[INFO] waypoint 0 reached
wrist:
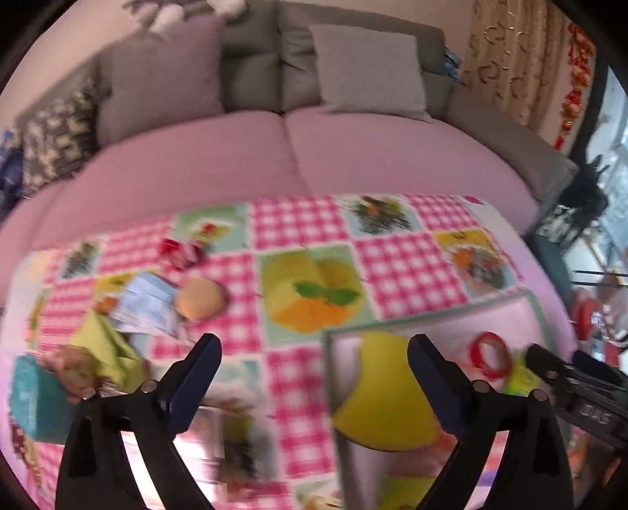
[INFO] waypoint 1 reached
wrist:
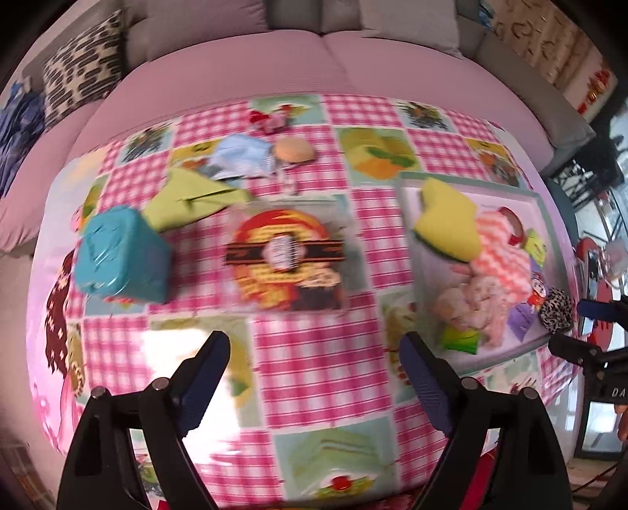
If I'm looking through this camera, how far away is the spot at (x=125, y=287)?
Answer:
15.3cm
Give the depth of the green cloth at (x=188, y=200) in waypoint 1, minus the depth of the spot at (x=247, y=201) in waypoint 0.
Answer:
-12.1cm
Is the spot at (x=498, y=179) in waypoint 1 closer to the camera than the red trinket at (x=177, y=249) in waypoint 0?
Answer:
no
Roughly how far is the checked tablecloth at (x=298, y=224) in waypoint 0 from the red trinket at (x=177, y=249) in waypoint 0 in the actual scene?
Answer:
15.9cm
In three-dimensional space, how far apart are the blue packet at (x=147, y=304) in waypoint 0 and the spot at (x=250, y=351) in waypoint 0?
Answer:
12.2cm
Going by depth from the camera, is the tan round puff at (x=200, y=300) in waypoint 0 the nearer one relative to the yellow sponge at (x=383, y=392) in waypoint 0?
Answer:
no
